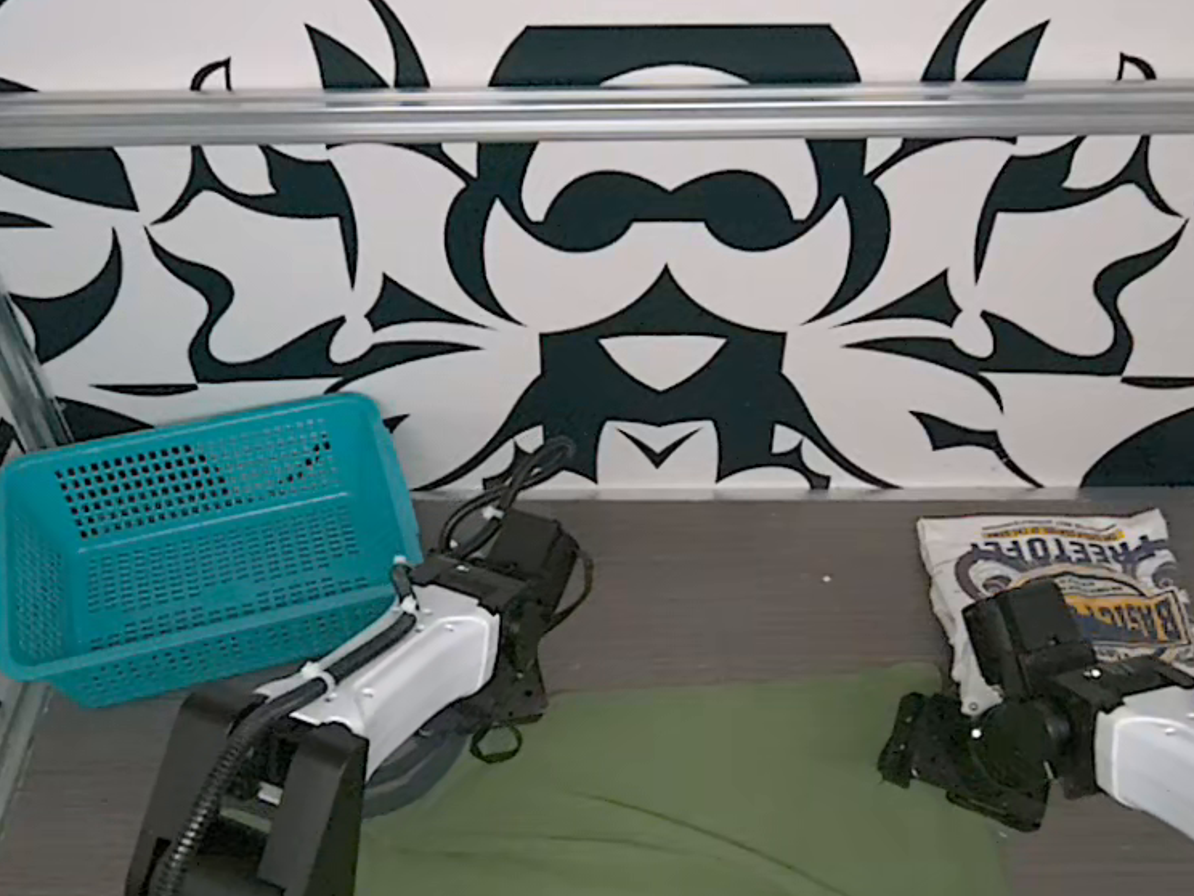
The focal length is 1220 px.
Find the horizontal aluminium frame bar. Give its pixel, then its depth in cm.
(873, 113), 94.5 cm
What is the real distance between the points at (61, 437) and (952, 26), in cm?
88.5
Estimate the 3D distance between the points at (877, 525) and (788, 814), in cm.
39.9
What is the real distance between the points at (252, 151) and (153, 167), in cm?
8.6
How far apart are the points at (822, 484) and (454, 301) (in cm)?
43.1
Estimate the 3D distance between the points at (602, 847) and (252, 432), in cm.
53.4
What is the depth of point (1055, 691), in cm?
69.3
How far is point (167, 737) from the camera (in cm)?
58.1
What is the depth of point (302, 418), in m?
1.180
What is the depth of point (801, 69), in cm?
95.9
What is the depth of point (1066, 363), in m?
1.171
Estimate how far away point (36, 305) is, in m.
1.114
